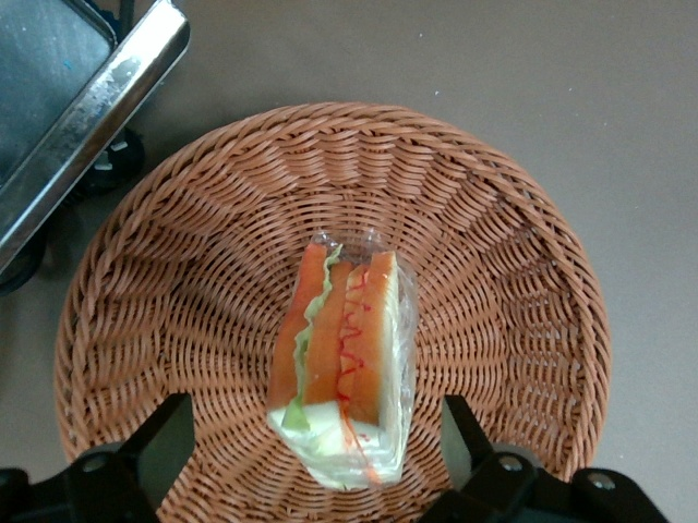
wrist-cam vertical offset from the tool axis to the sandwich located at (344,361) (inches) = up: 0.7
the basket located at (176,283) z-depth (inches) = 9.8
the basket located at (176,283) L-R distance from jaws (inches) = left: 3.6
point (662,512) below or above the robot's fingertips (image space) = below
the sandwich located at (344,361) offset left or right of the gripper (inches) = right: 0.4
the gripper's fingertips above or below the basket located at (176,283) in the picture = below
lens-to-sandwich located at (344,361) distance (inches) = 6.2
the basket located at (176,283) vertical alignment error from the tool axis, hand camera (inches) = up: 1.1
